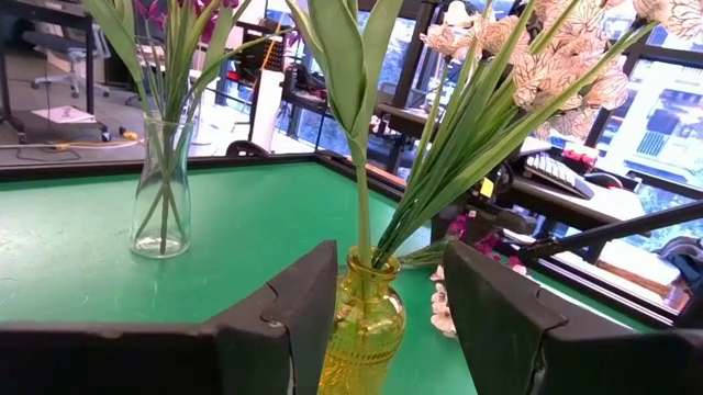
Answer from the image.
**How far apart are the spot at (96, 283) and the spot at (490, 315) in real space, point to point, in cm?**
37.4 centimetres

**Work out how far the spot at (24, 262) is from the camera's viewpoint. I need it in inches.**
13.0 inches

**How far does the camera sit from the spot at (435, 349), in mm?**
371 millimetres

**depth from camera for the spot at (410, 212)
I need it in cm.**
22.0 centimetres

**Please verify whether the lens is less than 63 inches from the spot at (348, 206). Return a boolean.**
true

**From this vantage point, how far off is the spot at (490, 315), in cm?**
8.1 centimetres

